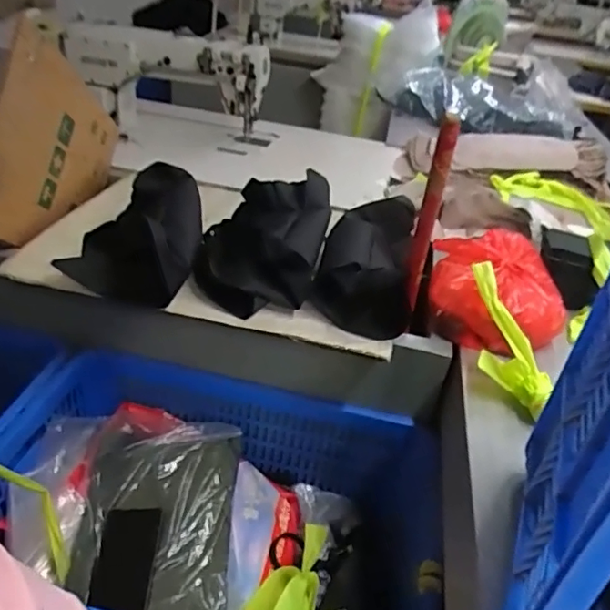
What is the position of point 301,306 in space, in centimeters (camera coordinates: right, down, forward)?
(-0.5, 0.2, 82.7)

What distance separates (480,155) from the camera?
133.1 cm

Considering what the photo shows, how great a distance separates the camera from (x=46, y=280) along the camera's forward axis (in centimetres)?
81.9

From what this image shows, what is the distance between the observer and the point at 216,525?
79.8 centimetres

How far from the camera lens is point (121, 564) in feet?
2.589

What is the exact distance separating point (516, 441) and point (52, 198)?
82.5cm

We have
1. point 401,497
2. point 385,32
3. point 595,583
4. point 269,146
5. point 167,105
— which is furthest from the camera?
point 385,32

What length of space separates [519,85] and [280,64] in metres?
1.014

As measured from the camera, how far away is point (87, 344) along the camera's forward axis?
3.134 feet

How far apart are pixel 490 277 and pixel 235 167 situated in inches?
32.20

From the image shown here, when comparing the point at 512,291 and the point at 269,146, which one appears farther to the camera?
the point at 269,146

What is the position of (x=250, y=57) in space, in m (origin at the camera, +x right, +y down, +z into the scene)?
(-0.126, -0.575, 1.284)

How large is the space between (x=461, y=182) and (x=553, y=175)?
23.4 centimetres

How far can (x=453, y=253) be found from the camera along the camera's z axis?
91.9 centimetres

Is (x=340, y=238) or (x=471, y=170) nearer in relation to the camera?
(x=340, y=238)

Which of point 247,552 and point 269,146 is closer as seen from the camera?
point 247,552

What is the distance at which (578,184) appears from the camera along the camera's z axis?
51.25 inches

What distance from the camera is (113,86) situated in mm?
1430

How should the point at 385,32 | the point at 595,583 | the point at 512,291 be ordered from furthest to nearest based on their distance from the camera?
1. the point at 385,32
2. the point at 512,291
3. the point at 595,583

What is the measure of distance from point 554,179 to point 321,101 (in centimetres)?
112.2

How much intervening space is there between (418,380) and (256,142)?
894mm

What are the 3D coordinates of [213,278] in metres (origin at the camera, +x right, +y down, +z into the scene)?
(-0.137, -0.040, 0.828)

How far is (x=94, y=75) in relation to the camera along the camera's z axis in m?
1.417
